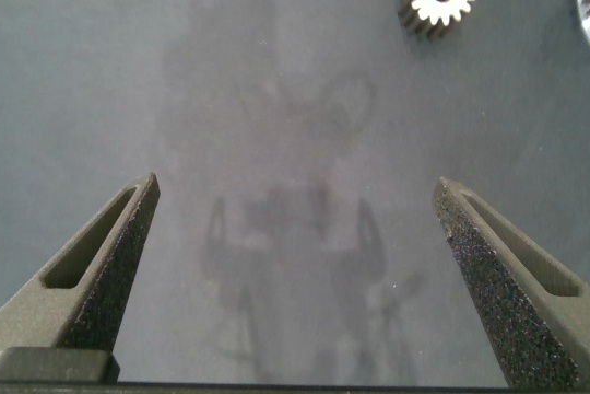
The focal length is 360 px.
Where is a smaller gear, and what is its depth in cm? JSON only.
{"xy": [431, 16], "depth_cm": 22.9}
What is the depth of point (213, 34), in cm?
25.9
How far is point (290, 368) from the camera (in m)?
0.267
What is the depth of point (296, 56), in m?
0.258
